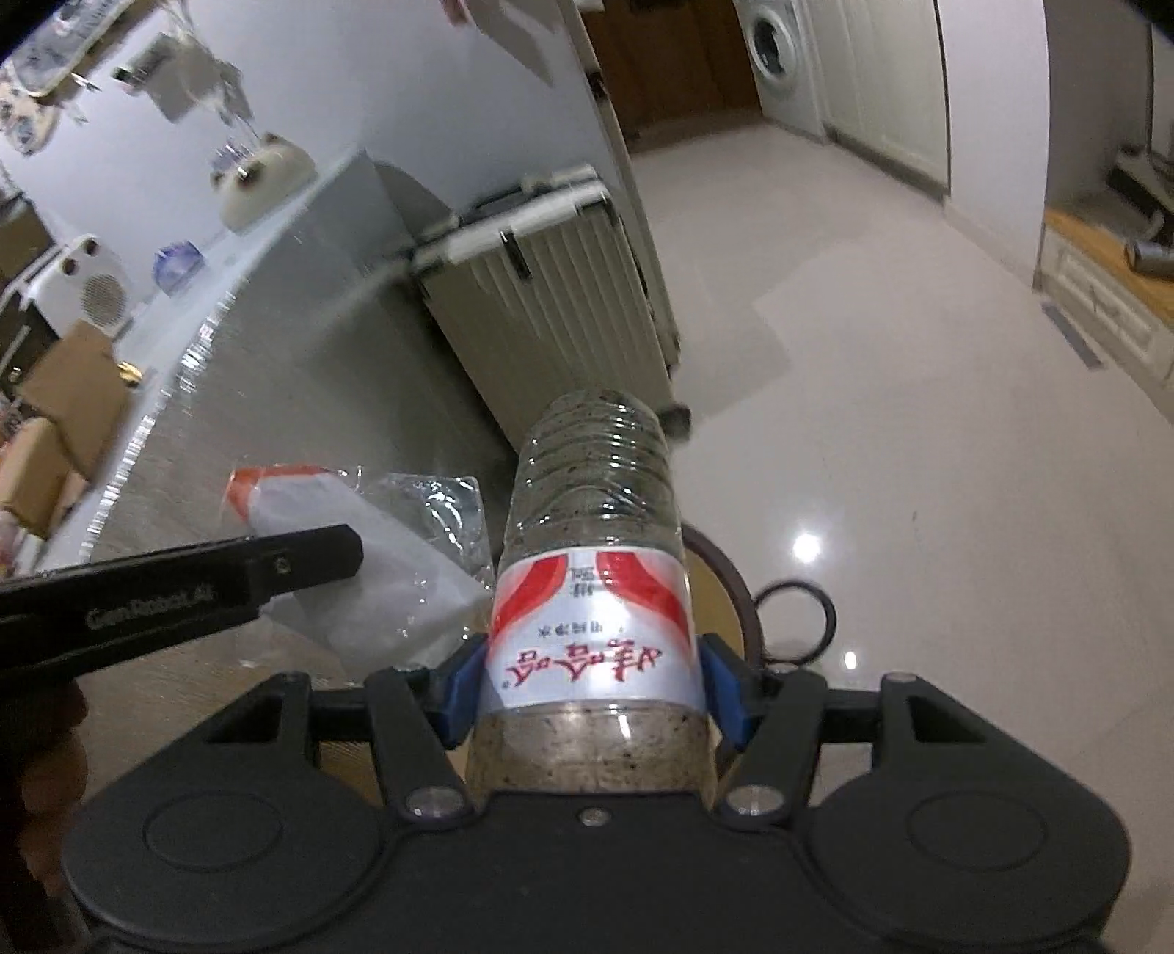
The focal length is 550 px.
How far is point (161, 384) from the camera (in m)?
0.290
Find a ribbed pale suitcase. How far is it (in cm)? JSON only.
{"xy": [536, 296], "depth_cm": 84.1}
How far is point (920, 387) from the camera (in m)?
1.010
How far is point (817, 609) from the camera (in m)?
0.832
